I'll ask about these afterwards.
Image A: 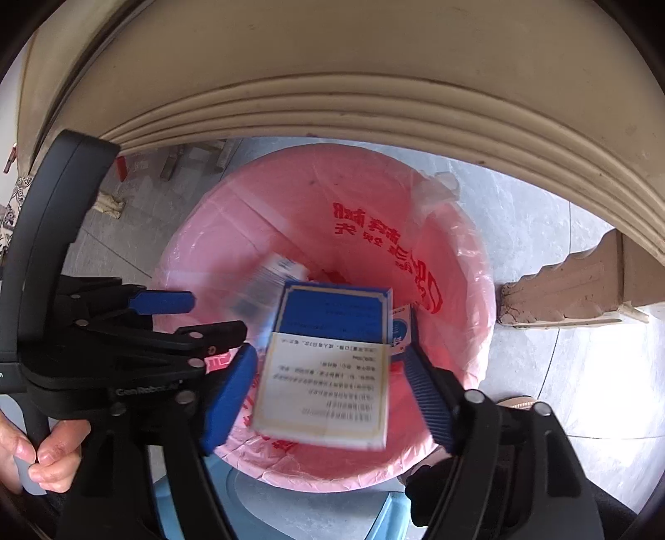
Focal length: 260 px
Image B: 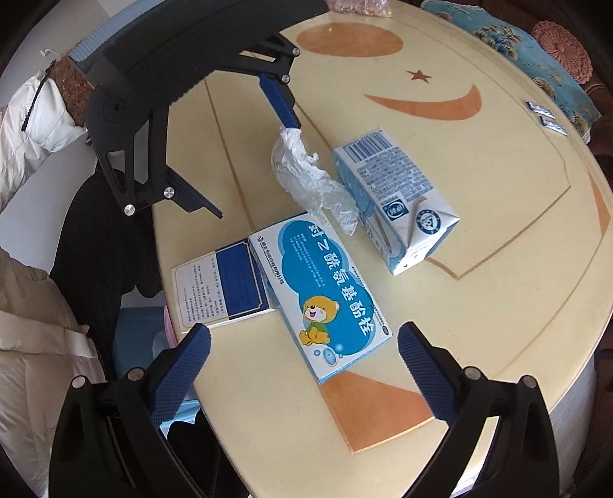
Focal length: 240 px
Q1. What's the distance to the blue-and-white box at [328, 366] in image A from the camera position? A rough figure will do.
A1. 108 millimetres or so.

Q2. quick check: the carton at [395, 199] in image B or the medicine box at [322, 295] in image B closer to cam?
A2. The carton is closer to the camera.

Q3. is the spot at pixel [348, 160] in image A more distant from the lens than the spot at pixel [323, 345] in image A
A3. Yes.

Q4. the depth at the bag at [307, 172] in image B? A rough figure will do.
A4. Estimated at 154 millimetres.

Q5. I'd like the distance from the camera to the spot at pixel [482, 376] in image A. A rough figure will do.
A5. It's 124 millimetres away.

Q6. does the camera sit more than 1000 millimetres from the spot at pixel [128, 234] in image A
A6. No.

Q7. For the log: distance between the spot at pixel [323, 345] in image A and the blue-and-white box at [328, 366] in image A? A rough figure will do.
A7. 10 millimetres or so.

